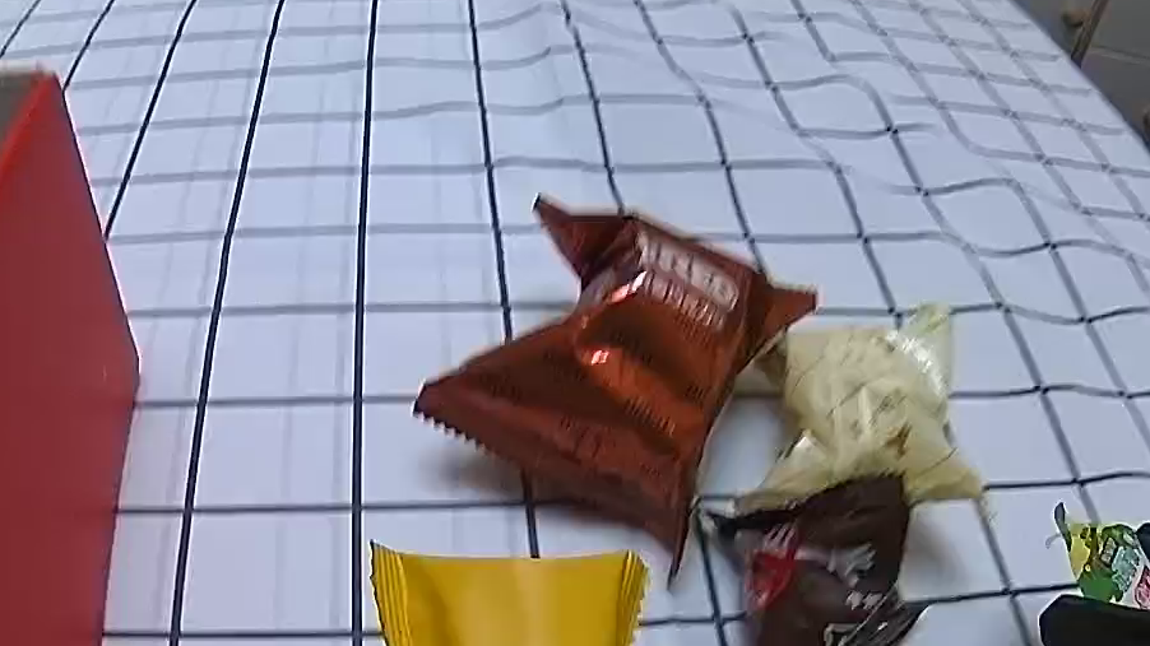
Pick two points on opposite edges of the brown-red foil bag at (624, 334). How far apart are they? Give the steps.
Actual span ≈ 7.7 cm
Edge pixels: (544, 487), (678, 233)
Span in pixels = √((678 − 544)² + (487 − 233)²) = 287 px
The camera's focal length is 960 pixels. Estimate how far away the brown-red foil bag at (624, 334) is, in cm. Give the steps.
Distance from the camera = focal length × actual span / span in pixels = 960 × 7.7 / 287 = 25.8 cm
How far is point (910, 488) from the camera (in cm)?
23.3
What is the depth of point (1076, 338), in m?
0.322
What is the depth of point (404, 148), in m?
0.356
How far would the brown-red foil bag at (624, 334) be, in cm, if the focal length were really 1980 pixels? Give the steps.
Distance from the camera = focal length × actual span / span in pixels = 1980 × 7.7 / 287 = 53.1 cm
